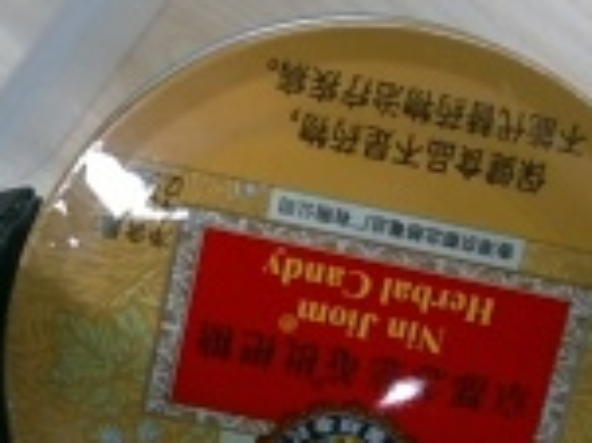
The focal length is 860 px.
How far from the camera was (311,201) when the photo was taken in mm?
70

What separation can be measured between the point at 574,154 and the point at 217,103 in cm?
3.0

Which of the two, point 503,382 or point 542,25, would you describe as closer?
point 503,382

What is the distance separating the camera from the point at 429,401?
0.07 meters

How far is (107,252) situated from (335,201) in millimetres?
19

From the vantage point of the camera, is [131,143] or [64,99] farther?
[64,99]

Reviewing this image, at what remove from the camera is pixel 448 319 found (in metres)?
0.07

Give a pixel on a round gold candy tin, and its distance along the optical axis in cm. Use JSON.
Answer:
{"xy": [354, 350], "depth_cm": 7.2}

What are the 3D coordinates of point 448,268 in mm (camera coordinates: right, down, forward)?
(13, 4, 72)

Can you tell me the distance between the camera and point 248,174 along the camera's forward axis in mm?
70

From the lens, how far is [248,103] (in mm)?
69

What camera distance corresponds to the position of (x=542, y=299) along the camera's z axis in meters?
0.07

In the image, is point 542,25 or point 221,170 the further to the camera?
point 542,25

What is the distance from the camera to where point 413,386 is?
2.87 inches

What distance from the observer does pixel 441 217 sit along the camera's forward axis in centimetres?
7.1

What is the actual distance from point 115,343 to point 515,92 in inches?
1.54

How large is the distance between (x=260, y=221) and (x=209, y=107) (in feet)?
0.03

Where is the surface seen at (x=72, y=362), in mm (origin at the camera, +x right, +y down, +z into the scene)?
(-19, 12, 72)
